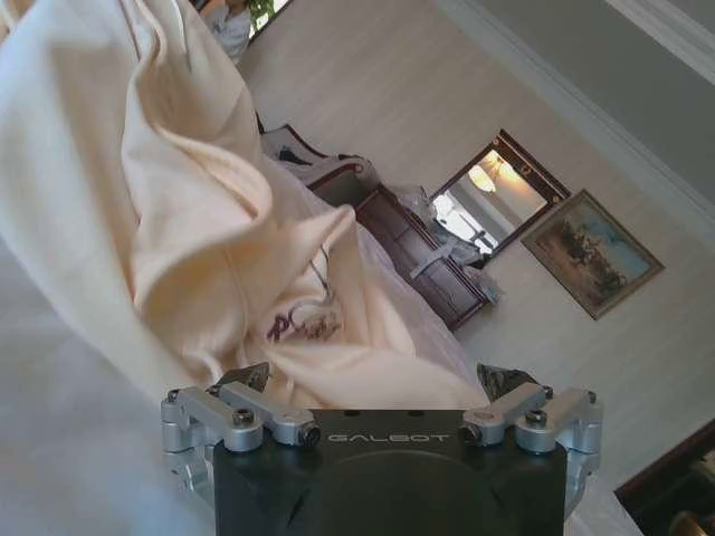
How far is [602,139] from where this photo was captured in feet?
10.951

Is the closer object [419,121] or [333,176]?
[333,176]

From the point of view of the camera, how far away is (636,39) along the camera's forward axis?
100.48 inches

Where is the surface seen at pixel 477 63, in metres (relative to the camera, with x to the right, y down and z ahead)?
(1.048, -1.743, 3.644)

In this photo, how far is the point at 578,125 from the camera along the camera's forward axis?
339.3 centimetres

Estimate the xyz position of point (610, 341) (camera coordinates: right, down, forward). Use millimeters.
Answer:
(1901, 520, 3200)

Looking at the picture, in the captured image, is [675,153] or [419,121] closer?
[675,153]

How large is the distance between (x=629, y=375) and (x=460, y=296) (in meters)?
1.391

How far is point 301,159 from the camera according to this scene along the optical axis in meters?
3.719

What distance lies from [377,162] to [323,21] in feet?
4.895

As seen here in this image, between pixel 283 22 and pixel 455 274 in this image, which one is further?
pixel 283 22

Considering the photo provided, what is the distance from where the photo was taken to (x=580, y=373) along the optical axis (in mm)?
3229

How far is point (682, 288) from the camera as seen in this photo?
3113 mm

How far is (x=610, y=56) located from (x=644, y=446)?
2685 mm

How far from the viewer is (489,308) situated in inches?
135.33

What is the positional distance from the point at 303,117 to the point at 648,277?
3.106 m

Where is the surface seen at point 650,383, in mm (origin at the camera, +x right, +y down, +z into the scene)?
(2137, 810, 3105)

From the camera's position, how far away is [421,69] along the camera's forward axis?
12.354 feet

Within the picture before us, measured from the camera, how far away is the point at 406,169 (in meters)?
3.721

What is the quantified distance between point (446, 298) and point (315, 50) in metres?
2.641

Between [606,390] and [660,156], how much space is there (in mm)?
1749
